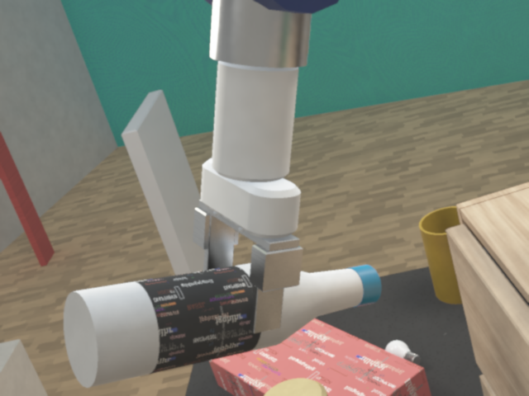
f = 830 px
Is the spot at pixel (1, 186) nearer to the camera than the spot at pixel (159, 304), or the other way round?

spot at pixel (159, 304)

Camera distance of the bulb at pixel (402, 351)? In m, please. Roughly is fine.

0.9

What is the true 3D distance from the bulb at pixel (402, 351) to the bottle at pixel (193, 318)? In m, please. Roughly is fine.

0.5

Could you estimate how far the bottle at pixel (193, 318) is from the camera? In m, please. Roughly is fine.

0.5

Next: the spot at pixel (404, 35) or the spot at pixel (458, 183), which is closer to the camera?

spot at pixel (458, 183)

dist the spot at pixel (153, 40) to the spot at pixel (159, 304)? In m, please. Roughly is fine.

4.2

